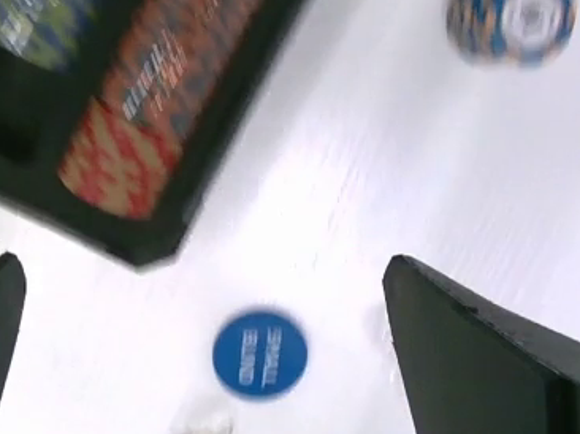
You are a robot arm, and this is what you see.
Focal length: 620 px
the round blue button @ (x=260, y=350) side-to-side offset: 25 mm right
